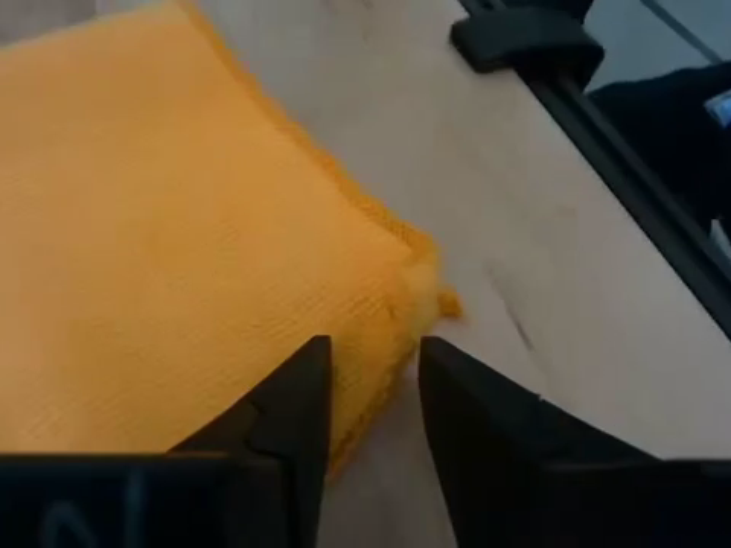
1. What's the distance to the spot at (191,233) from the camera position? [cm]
approx. 13.1 cm
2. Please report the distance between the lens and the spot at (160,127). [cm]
approx. 15.0 cm
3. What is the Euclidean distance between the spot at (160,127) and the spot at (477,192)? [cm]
approx. 10.2 cm
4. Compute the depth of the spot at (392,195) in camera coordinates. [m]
approx. 0.156 m
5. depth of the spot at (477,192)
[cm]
approx. 16.3 cm
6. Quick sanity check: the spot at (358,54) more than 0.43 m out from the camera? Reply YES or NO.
NO
